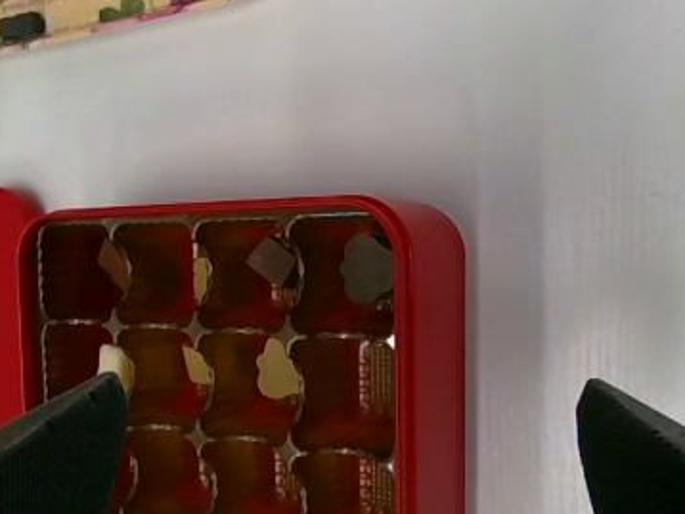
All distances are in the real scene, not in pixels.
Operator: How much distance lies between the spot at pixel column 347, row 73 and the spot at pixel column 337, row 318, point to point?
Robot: approximately 101mm
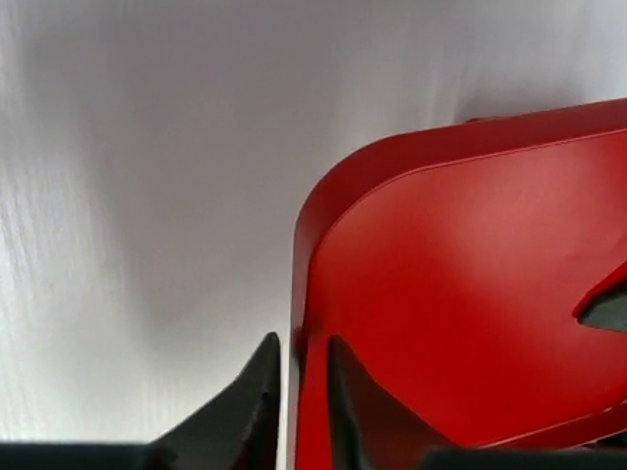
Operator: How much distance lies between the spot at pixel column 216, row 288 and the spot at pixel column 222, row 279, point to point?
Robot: approximately 5mm
